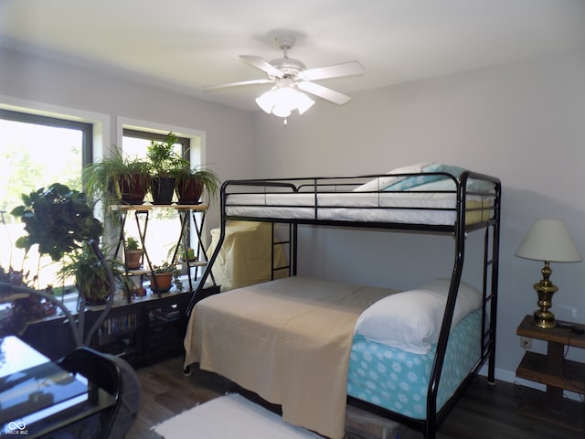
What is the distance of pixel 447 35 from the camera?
2236mm

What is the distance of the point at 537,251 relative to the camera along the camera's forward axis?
232cm

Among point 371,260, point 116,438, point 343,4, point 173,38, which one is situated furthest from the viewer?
point 371,260

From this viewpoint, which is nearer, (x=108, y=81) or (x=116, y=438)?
(x=116, y=438)

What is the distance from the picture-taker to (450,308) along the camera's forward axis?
185cm

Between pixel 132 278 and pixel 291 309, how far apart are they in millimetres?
1511

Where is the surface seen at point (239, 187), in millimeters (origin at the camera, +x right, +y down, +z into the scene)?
(-576, -356, 4121)

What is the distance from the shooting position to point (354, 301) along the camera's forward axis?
106 inches

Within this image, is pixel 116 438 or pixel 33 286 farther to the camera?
pixel 33 286

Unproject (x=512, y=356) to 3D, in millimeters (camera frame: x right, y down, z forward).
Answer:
(1639, 1019, 2805)

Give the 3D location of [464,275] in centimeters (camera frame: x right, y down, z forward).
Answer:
(136, 44, 296)

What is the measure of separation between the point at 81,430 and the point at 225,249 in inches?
85.7

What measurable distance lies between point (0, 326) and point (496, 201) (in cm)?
326

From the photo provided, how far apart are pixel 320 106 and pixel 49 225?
8.72 ft

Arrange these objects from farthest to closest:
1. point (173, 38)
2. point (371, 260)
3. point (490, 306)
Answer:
point (371, 260) → point (490, 306) → point (173, 38)

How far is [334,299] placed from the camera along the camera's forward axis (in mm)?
2730

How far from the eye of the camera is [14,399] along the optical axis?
1.44 m

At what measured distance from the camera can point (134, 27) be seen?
2.18 m

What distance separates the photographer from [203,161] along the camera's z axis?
147 inches

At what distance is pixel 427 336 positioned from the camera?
1.76m

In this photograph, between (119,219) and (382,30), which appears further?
(119,219)

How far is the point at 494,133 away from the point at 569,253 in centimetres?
101

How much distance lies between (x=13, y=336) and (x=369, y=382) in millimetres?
2009
